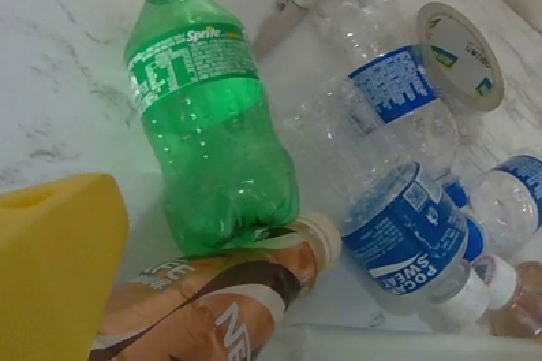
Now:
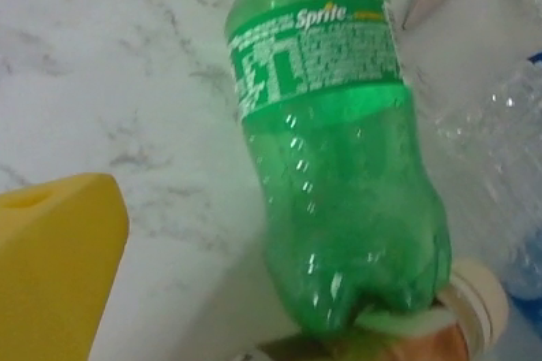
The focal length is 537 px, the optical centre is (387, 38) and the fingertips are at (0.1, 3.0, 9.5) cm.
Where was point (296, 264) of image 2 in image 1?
[193, 202]
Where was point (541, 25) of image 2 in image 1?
[347, 57]
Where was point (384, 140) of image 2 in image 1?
[251, 113]
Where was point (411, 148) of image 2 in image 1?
[268, 121]
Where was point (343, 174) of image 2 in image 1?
[225, 135]
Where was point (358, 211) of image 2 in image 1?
[236, 160]
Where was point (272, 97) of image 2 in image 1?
[172, 87]
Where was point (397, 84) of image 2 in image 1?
[256, 79]
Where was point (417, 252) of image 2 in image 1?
[277, 185]
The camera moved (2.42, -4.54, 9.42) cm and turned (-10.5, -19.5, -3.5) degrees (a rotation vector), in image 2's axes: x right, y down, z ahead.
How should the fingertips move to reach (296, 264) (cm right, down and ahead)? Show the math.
Match in image 1: (193, 202)
Lens distortion: small
Corrected for the turn = (193, 202) rotated by (10.5, 19.5, 3.5) degrees = (381, 86)
Shift in y = 86 - 264 = -178 px
Pixels from centre = 86 - 38 = 48 px
Depth = (focal length × move down - pixels from centre × move ahead) / shift = (537 × (-4.54) - 48 × 9.42) / (-178) = (-2437.98 - 452.16) / (-178) = -2890.14 / (-178) = 16.2 cm
Right of the camera = (x - centre x) × depth / focal length = (296 - 387) × 16.2 / 537 = -2.7 cm
Down from the camera = (y - centre y) × depth / focal length = (264 - 38) × 16.2 / 537 = 6.8 cm
From the fingertips = (right, down, depth) - fingertips = (-2.7, 6.8, 16.2) - (0.1, 3.0, 9.5) = (-2.8, 3.8, 6.7) cm
Is that point where the fingertips would close? no
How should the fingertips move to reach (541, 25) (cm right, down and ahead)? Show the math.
Match in image 1: (347, 57)
Lens distortion: small
Corrected for the turn = (347, 57) rotated by (10.5, 19.5, 3.5) degrees = (536, -41)
Shift in y = -41 - 25 = -66 px
Pixels from centre = -41 - 38 = -79 px
Depth = (focal length × move down - pixels from centre × move ahead) / shift = (537 × (-4.54) - (-79) × 9.42) / (-66) = (-2437.98 - (-744.18)) / (-66) = -1693.8 / (-66) = 25.7 cm
Right of the camera = (x - centre x) × depth / focal length = (541 - 387) × 25.7 / 537 = 7.4 cm
Down from the camera = (y - centre y) × depth / focal length = (25 - 38) × 25.7 / 537 = -0.6 cm
From the fingertips = (right, down, depth) - fingertips = (7.4, -0.6, 25.7) - (0.1, 3.0, 9.5) = (7.3, -3.6, 16.2) cm
Is that point where the fingertips would close? no
